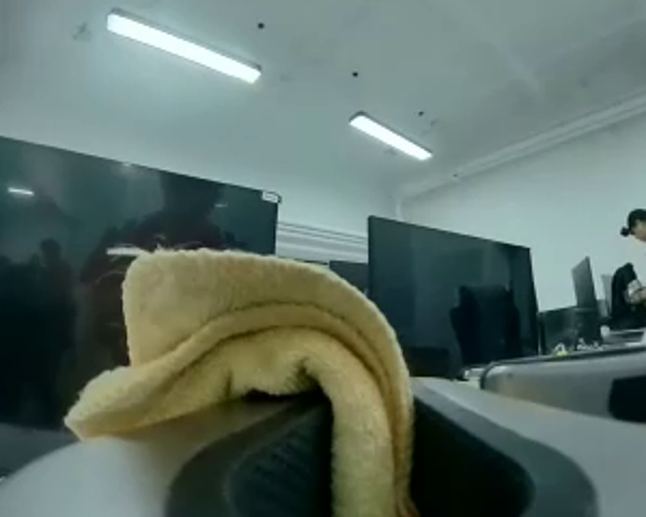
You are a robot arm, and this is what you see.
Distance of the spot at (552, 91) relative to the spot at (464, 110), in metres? 1.11 meters
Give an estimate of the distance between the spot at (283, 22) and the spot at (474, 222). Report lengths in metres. 3.24 meters
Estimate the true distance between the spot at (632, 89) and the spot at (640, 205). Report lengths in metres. 1.40 meters
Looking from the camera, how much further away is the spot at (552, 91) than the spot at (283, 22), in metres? 0.50 meters
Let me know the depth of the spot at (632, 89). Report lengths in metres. 2.38 meters
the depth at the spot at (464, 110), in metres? 3.49 meters
